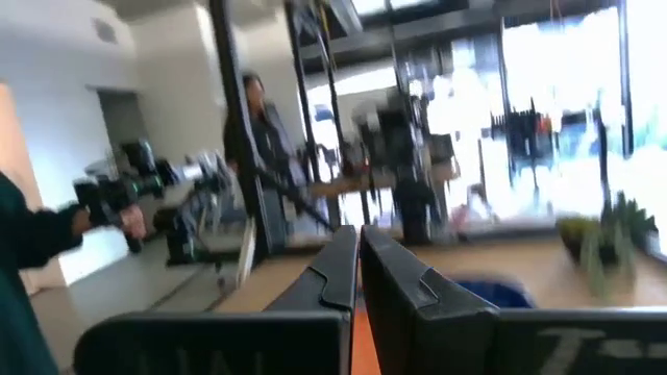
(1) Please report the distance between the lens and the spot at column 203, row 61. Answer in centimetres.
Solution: 395.2 cm
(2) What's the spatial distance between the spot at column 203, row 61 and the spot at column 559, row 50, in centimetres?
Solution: 409.8 cm
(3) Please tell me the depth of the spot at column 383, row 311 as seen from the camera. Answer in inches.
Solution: 3.1 in
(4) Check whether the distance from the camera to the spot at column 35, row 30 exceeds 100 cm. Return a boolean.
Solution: True
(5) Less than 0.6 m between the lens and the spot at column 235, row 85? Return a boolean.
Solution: False
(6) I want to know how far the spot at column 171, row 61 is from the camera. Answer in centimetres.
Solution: 402.8 cm
